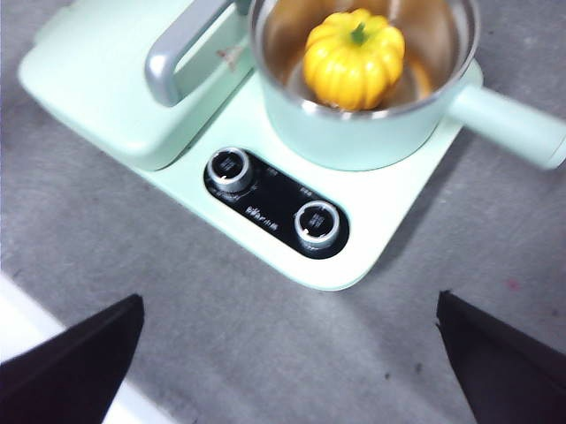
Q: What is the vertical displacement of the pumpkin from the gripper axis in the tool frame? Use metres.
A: up by 0.070
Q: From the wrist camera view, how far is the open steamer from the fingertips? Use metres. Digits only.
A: 0.169
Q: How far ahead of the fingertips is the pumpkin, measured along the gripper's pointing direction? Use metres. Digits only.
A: 0.222
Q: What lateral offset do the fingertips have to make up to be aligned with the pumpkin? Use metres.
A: right by 0.048
